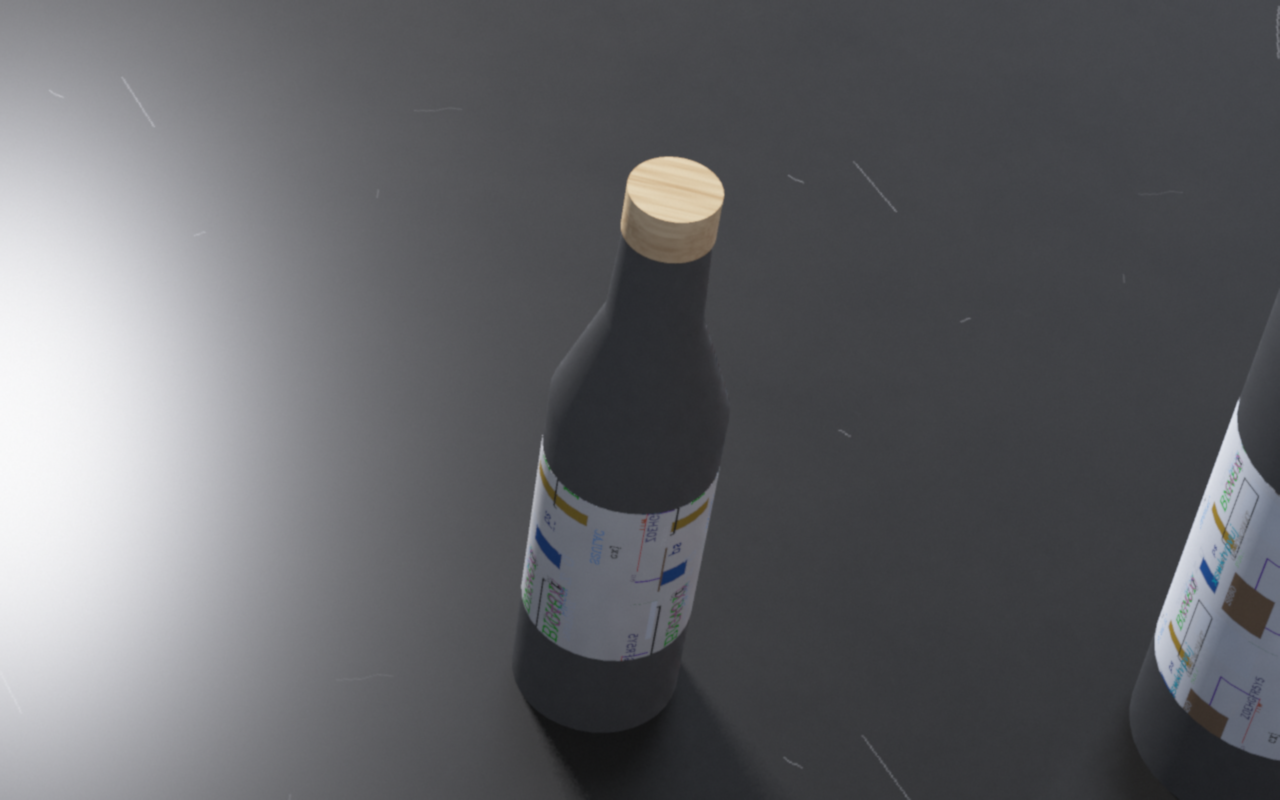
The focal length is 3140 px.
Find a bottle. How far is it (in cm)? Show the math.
Position in the image: (627, 470)
Opposite edges: (543, 431), (721, 457)
Size in pixels = sqrt((721 - 543)**2 + (457 - 431)**2) = 180 px
Physical size ~ 5.9 cm
Depth = focal length * physical size / size in pixels = 3140 * 5.9 / 180 = 102.9 cm
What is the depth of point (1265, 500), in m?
1.02
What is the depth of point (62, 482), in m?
1.16
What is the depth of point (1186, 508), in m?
1.22
